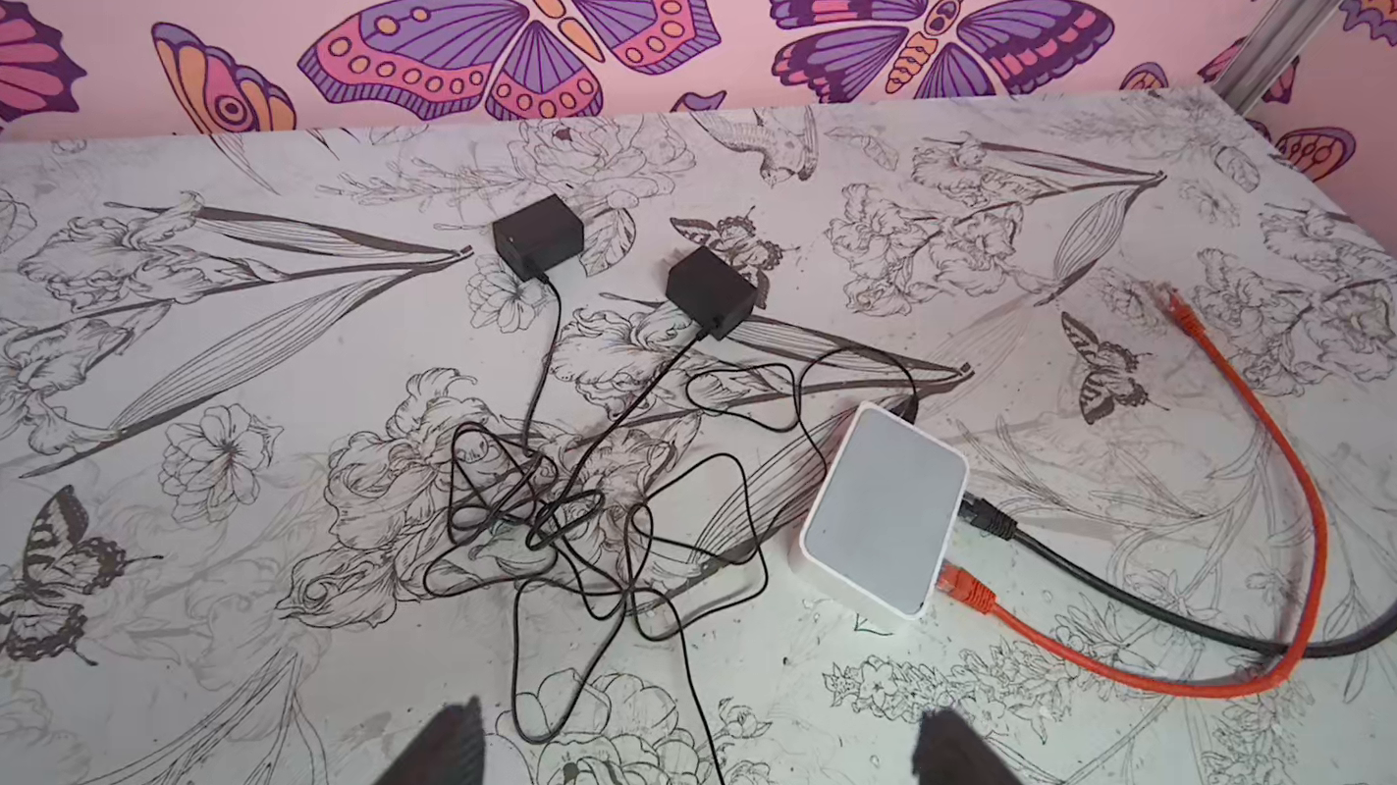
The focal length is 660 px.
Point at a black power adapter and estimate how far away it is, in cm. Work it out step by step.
Pixel: (541, 233)
Endpoints: (500, 256), (579, 217)
Size in the image = √((579 - 500)² + (256 - 217)²) = 88 px
Physical size ≈ 5.5 cm
Distance = focal length × physical size / size in the image = 660 × 5.5 / 88 = 41.2 cm
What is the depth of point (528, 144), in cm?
50.9
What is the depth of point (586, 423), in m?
0.38
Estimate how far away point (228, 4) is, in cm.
43.2
